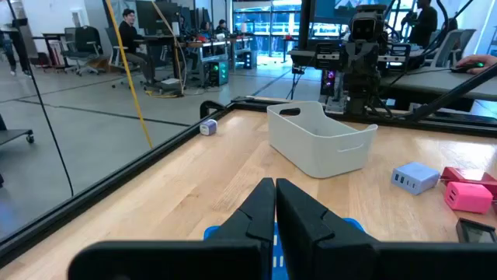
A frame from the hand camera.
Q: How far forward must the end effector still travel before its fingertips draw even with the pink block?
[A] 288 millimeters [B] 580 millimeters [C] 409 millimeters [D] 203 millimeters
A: D
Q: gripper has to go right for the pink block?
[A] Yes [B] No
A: A
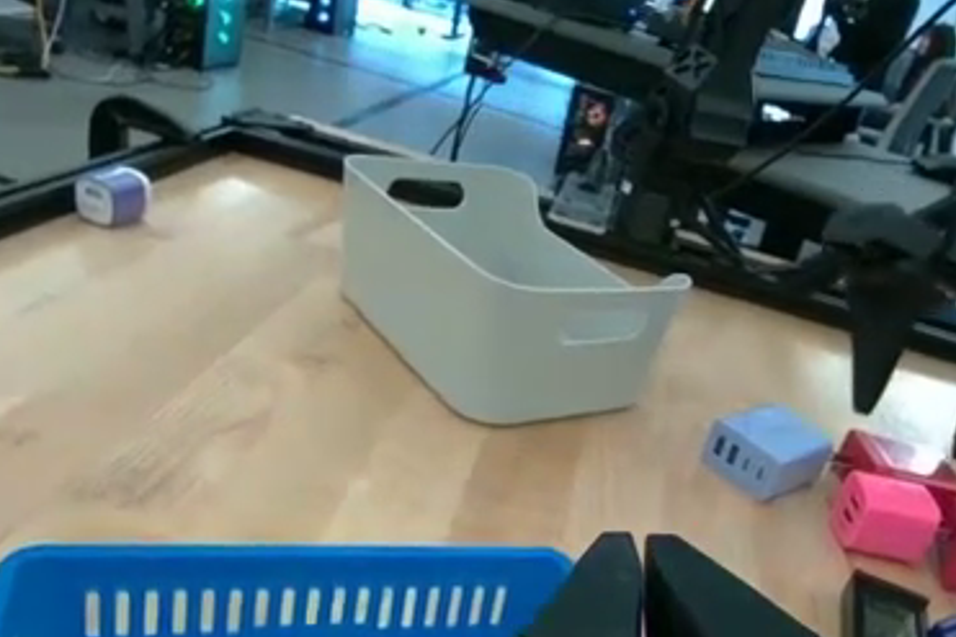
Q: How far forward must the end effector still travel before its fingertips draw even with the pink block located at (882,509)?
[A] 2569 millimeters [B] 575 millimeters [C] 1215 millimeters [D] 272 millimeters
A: D
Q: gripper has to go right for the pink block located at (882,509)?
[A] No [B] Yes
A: B
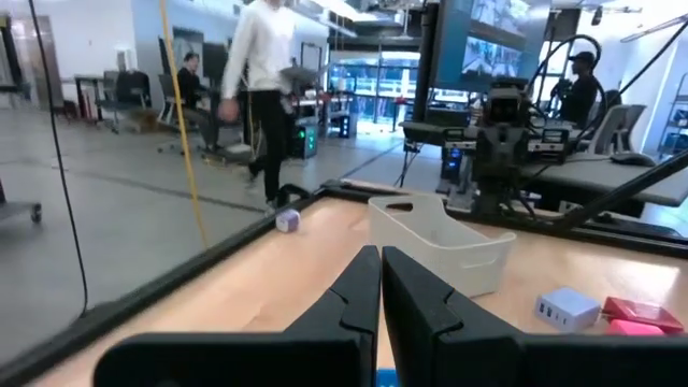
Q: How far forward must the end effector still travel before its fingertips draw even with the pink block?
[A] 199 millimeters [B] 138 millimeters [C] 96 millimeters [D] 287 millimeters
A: A
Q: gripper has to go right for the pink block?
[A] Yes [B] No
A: A
